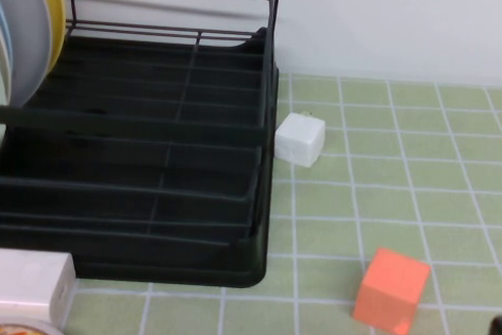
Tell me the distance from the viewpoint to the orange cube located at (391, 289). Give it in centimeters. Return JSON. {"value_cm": 40.4}
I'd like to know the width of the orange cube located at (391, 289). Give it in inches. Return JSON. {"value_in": 1.4}
